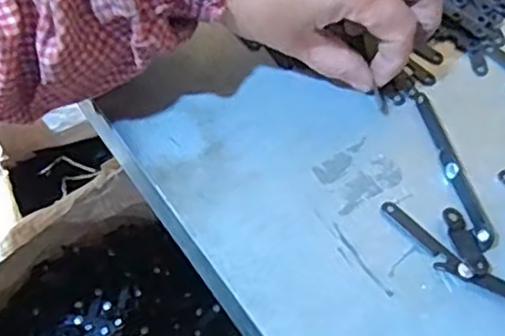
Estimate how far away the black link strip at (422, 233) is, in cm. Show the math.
Endpoints: (382, 203), (453, 263)
Real span ≈ 4.5 cm
Span in the image = √((453 − 382)² + (263 − 203)²) = 93 px
Focal length ≈ 680 px
Distance = focal length × real span ÷ span in the image = 680 × 4.5 ÷ 93 = 32.9 cm
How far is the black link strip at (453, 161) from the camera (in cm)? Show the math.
Endpoints: (415, 92), (490, 246)
Real span ≈ 8.8 cm
Span in the image = √((490 − 415)² + (246 − 92)²) = 171 px
Distance = focal length × real span ÷ span in the image = 680 × 8.8 ÷ 171 = 35.0 cm
